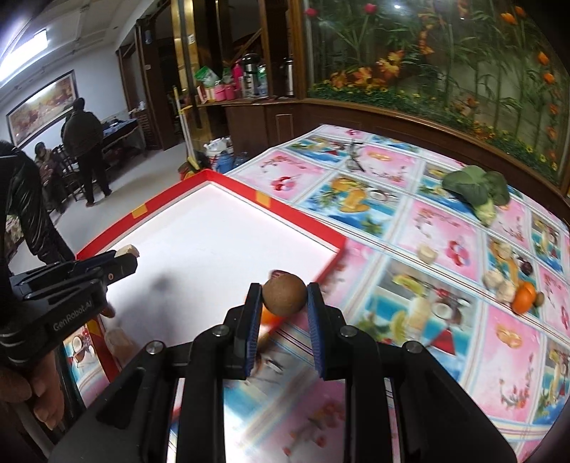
How far are the flowered tablecloth @ 445,228 and the round brown fruit @ 284,294 from each other in cm? Use a full sentence.
Answer: The real-world distance between the flowered tablecloth @ 445,228 and the round brown fruit @ 284,294 is approximately 26.8 cm.
Camera-to-round brown fruit @ 284,294 range in cm? Use a full sentence.
Answer: The estimated depth of the round brown fruit @ 284,294 from the camera is 10.8 cm.
The point at 219,188 further away than the point at 400,225? Write 1 for yes and 0 for no.
Answer: 1
Quick one: the flowered tablecloth @ 445,228 or the point at 191,78, which is farther out from the camera? Use a full sentence.
Answer: Of the point at 191,78 and the flowered tablecloth @ 445,228, the camera is farther from the point at 191,78.
Tell me the distance from the viewpoint to the point at 246,103. (Unit: cm) Use a full sentence.
Answer: From the lens, the point at 246,103 is about 123.9 cm away.
What's the camera's distance to the point at 235,387 in cm? Use a full sentence.
Answer: From the viewpoint of this photo, the point at 235,387 is 13.7 cm away.
